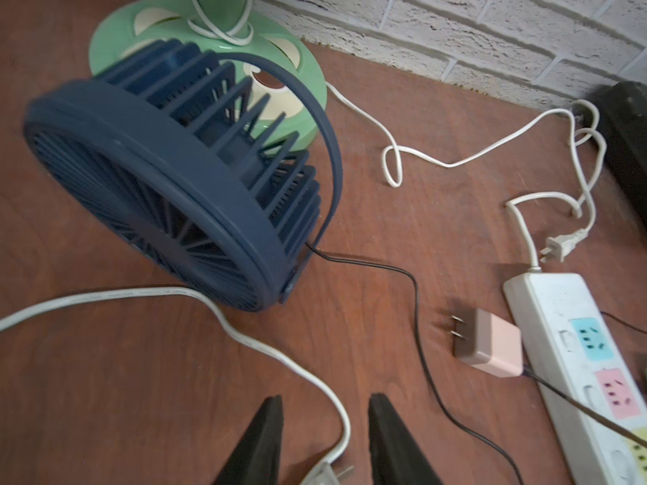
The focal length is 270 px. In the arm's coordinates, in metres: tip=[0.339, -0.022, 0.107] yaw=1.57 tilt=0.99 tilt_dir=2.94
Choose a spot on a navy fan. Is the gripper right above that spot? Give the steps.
Navy fan: at (163, 189)
Spot straight below the gripper: (285, 400)
Error right in the image ≈ -0.063 m
Error up in the image ≈ 0.056 m
Image right, in the arm's axes = (cos(yaw), sin(yaw)) = (cos(1.57), sin(1.57)) = (0.001, 1.000)
Image up, in the arm's axes = (-sin(yaw), cos(yaw)) = (-1.000, 0.001)
Move = error right × image right + error up × image up = -0.063 × (0.001, 1.000) + 0.056 × (-1.000, 0.001) = (-0.056, -0.063) m
Target = tip + move = (0.339, -0.022) + (-0.056, -0.063) = (0.283, -0.085) m
Distance to move = √((-0.056)² + (-0.063)²) = 0.084 m
Lined up (within 0.02 m)? 0.084 ≥ 0.02, so no
